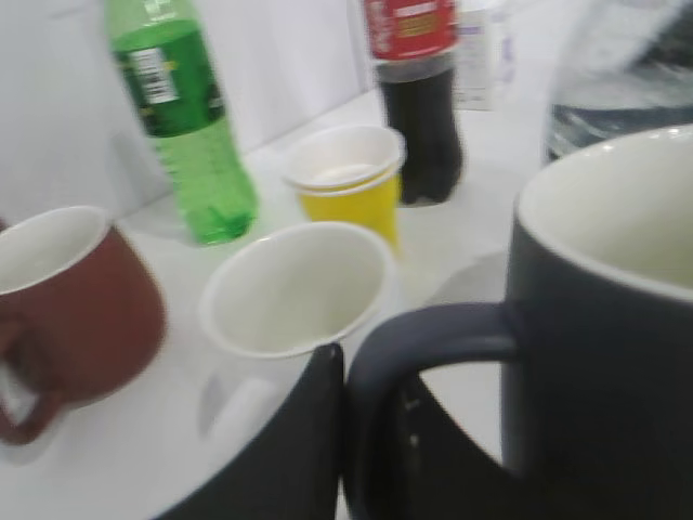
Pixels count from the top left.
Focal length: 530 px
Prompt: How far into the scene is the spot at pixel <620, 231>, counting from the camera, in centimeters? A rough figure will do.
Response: 12

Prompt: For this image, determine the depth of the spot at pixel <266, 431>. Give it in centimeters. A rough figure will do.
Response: 8

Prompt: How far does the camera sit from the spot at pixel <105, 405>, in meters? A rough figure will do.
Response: 0.30

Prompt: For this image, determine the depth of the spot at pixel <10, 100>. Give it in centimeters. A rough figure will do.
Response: 40

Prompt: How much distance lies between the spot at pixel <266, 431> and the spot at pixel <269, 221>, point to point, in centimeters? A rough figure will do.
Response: 35

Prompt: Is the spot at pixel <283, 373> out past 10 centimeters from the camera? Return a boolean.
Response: True

